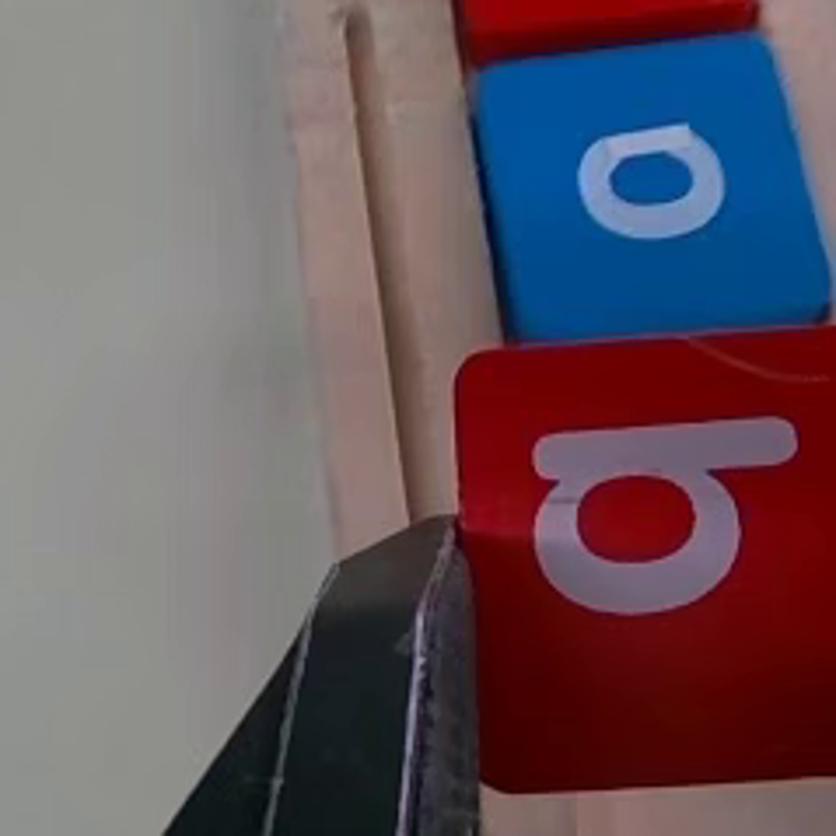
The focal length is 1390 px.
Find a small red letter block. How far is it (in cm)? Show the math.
Location: (683, 501)
Edge pixels: (672, 341), (702, 780)
Size in the image = √((702 - 672)² + (780 - 341)²) = 440 px
Physical size ≈ 3.1 cm
Depth = focal length · physical size / size in the image = 1390 · 3.1 / 440 = 9.8 cm
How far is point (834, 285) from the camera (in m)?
0.133
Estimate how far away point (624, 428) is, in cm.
9.8
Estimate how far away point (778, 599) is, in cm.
9.3
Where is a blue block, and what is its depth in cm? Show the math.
Location: (652, 211)
Edge pixels: (487, 215), (802, 174)
Size in the image = √((802 - 487)² + (215 - 174)²) = 318 px
Physical size ≈ 3.1 cm
Depth = focal length · physical size / size in the image = 1390 · 3.1 / 318 = 13.6 cm
